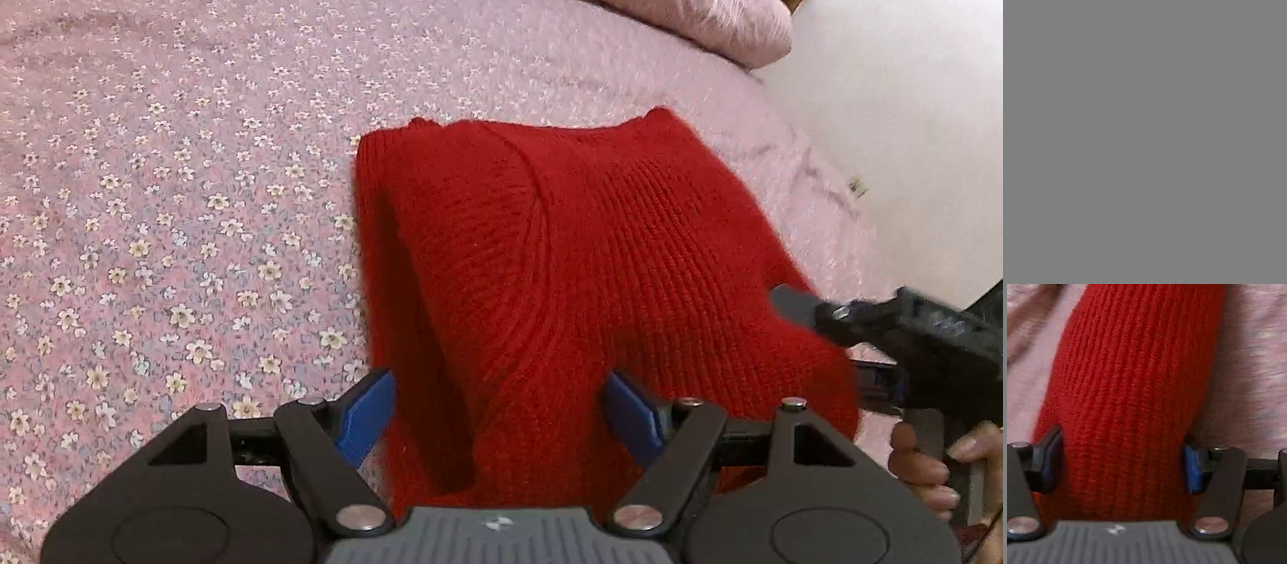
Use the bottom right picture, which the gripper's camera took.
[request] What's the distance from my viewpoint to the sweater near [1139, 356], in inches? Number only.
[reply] 5.1
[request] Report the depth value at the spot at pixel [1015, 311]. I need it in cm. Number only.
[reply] 75.4
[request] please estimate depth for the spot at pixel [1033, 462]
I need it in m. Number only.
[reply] 0.099
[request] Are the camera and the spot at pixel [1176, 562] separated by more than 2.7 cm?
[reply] Yes
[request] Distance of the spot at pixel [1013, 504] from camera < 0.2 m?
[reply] Yes
